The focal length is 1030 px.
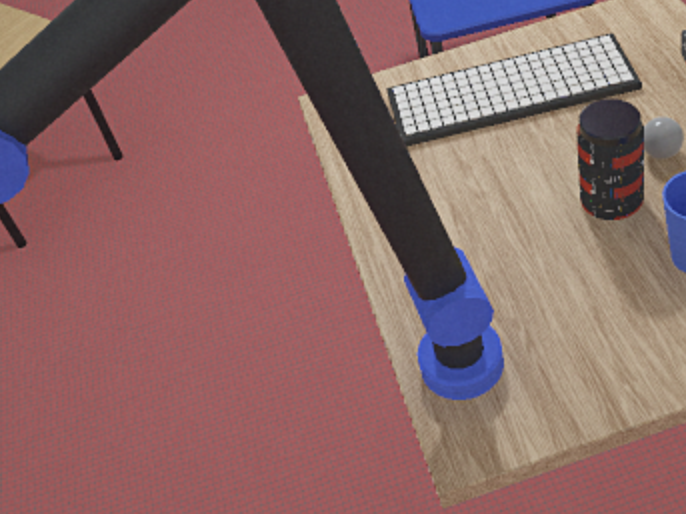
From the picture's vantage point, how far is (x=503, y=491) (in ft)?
6.92

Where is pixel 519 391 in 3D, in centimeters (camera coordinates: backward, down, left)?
(-117.6, 15.3, -20.1)

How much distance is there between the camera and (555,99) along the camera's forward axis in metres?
1.47

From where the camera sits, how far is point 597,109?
1247 mm

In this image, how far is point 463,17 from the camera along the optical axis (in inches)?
95.75

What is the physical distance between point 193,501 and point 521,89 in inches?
47.89

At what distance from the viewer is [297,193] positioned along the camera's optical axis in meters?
2.82

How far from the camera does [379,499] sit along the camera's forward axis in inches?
84.89

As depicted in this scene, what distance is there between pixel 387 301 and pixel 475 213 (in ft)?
0.59

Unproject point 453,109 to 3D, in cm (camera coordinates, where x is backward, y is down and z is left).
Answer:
(-149.7, -21.6, -16.1)

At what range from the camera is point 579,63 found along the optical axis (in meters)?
1.51

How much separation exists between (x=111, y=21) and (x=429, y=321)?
0.47 meters

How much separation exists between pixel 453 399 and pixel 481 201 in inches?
12.56

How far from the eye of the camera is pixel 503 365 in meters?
1.19
